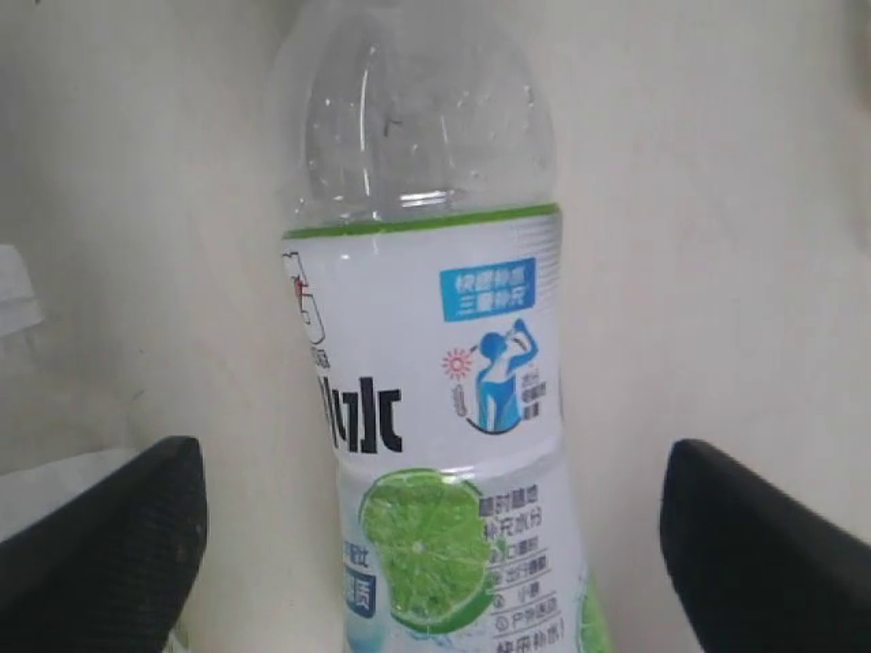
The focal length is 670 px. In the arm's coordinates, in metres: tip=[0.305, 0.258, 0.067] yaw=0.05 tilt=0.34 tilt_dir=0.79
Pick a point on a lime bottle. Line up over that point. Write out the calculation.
Lime bottle: at (430, 382)
Spot straight below the gripper: (413, 450)
Gap right in the image ≈ 0.003 m
Gap up in the image ≈ 0.015 m
Image right, in the arm's axes = (cos(yaw), sin(yaw)) = (cos(0.05), sin(0.05)) = (0.999, 0.050)
Image up, in the arm's axes = (-sin(yaw), cos(yaw)) = (-0.050, 0.999)
Move = gap right * image right + gap up * image up = 0.003 * (0.999, 0.050) + 0.015 * (-0.050, 0.999) = (0.002, 0.015) m
New position = tip + move = (0.305, 0.258) + (0.002, 0.015) = (0.307, 0.273) m
Distance to move = sqrt(0.002^2 + 0.015^2) = 0.015 m
Lined up to begin with (within 0.02 m)? 0.015 < 0.02, so yes
